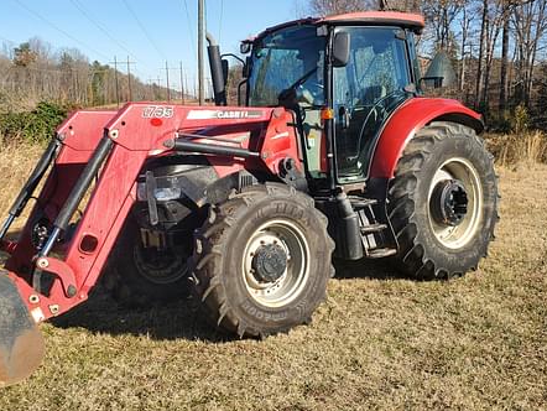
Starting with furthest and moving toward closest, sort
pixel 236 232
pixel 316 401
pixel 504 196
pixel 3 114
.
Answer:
pixel 3 114 → pixel 504 196 → pixel 236 232 → pixel 316 401

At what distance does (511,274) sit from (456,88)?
1117 inches

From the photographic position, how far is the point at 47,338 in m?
4.10

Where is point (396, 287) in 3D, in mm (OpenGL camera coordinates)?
(1059, -707, -4954)

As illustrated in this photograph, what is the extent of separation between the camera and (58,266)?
3.54 meters

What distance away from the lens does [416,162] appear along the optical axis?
479 cm

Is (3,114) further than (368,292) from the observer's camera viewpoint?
Yes

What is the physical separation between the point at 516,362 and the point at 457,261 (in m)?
1.64

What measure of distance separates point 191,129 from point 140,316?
148cm

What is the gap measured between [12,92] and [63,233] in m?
18.2

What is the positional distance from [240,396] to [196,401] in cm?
24

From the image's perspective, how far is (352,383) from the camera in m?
3.32

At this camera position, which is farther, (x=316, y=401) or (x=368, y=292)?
(x=368, y=292)

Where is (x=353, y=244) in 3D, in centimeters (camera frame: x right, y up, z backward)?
(63, -31, -457)

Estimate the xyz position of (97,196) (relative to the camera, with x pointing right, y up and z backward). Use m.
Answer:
(-1.10, 0.06, -3.71)

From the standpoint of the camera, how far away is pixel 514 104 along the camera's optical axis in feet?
95.3

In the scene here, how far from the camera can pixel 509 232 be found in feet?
21.9

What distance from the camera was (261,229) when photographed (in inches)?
156

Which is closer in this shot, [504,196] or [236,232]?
[236,232]

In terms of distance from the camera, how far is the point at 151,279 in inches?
188

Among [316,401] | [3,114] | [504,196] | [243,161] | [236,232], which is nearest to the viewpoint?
[316,401]

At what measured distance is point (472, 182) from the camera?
18.1ft

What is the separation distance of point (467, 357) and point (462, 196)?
2046 millimetres
